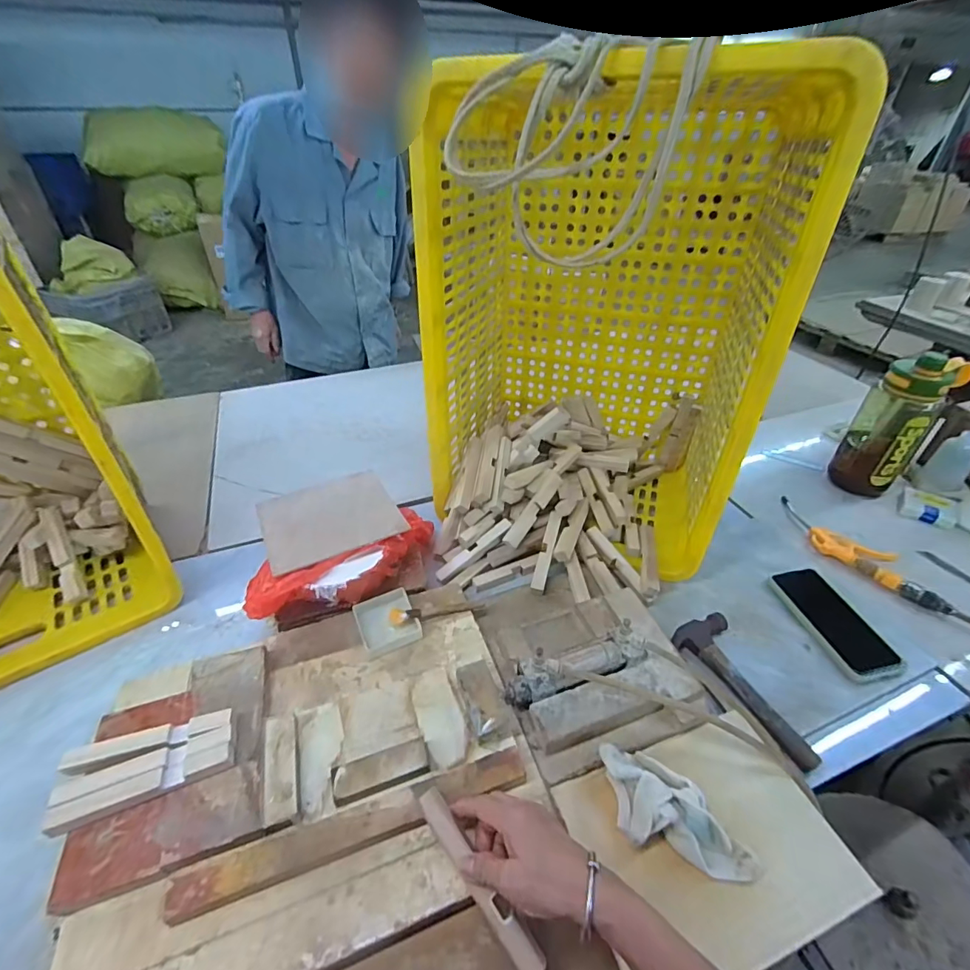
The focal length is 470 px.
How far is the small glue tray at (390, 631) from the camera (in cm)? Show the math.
Edge pixels: (362, 642), (419, 620)
Actual size ≈ 7.9 cm
Apparent size = √((419 − 362)² + (642 − 620)²) = 61 px
Depth = focal length × actual size ÷ apparent size = 470 × 7.9 ÷ 61 = 60.9 cm
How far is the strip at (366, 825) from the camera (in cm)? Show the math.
Edge pixels: (165, 903), (522, 757)
Actual size ≈ 34.7 cm
Apparent size = √((522 − 165)² + (903 − 757)²) = 386 px
Depth = focal length × actual size ÷ apparent size = 470 × 34.7 ÷ 386 = 42.3 cm
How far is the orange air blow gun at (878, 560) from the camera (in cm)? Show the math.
Edge pixels: (788, 516), (969, 615)
Actual size ≈ 33.0 cm
Apparent size = √((969 − 788)² + (615 − 516)²) = 206 px
Depth = focal length × actual size ÷ apparent size = 470 × 33.0 ÷ 206 = 75.3 cm
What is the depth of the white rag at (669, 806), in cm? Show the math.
Edge pixels: (608, 778), (759, 867)
Actual size ≈ 16.6 cm
Apparent size = √((759 − 608)² + (867 − 778)²) = 175 px
Depth = focal length × actual size ÷ apparent size = 470 × 16.6 ÷ 175 = 44.6 cm
